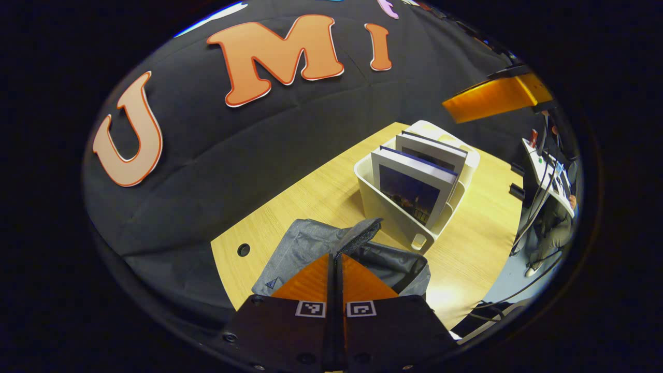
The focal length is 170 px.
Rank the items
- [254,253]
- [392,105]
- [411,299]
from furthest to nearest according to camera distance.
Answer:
[392,105] → [254,253] → [411,299]

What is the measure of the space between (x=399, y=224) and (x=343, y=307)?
1.004 ft

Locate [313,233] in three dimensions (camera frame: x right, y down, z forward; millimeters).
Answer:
(-49, 141, 450)

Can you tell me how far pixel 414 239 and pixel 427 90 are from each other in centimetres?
94.7

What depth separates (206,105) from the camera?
0.261 m

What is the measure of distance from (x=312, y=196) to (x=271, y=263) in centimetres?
29.3

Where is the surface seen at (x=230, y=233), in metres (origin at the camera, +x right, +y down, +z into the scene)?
(-0.385, 0.191, 0.530)

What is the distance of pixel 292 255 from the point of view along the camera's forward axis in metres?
0.417

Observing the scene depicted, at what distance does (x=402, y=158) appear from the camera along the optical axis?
27.1 centimetres

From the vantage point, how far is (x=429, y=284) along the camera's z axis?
0.289 m

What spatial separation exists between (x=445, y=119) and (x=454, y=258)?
1.141 m

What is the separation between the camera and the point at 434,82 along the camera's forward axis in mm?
614

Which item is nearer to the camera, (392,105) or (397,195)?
(397,195)

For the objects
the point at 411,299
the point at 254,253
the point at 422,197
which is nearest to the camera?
the point at 411,299

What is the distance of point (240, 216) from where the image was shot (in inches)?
21.78

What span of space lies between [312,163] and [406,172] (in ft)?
1.390

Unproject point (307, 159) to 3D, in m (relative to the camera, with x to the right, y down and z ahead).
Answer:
(-0.085, -0.129, 0.602)

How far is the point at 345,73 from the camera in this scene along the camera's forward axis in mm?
442

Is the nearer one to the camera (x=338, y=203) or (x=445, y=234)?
(x=445, y=234)

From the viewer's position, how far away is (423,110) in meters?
0.860

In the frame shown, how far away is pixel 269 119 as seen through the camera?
40.5 cm

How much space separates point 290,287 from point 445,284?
409 mm

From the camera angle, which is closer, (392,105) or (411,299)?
(411,299)
